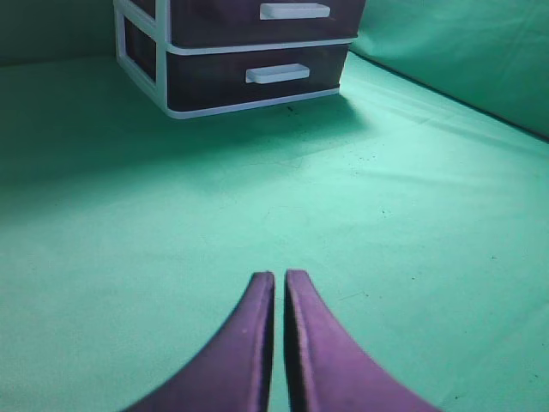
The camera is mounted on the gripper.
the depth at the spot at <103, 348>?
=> 311mm.
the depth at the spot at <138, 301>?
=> 347mm.
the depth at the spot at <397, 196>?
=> 531mm.
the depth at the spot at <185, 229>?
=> 423mm.
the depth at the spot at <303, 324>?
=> 88mm.
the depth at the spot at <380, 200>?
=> 519mm.
